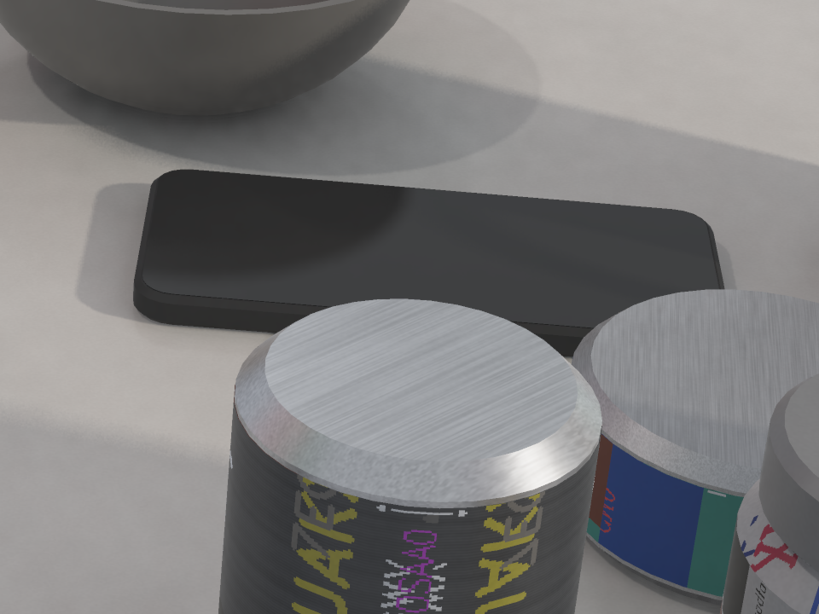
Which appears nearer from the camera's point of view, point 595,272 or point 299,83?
point 595,272

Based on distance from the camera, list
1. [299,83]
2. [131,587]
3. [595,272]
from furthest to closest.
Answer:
[299,83], [595,272], [131,587]

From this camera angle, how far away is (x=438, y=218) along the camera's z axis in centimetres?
72.2

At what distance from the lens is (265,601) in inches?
15.82

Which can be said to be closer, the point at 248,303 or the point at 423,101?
the point at 248,303

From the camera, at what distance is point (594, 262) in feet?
2.33

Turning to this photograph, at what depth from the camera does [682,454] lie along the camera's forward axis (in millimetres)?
583

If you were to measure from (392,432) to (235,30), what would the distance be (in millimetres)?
353

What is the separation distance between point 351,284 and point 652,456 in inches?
4.94

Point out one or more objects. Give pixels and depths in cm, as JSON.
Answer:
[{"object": "phone", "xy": [406, 251], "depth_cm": 70.5}]

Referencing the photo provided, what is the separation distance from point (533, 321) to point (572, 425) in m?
0.28

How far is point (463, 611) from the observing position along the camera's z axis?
0.39 metres

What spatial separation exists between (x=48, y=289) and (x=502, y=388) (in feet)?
0.99

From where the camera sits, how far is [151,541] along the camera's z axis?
59.8 cm

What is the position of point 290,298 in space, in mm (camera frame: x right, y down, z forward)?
(-29, -2, 678)

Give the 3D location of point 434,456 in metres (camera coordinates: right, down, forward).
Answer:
(0.003, 0.020, 0.386)

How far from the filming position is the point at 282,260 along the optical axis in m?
0.69

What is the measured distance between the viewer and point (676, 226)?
73.0 centimetres
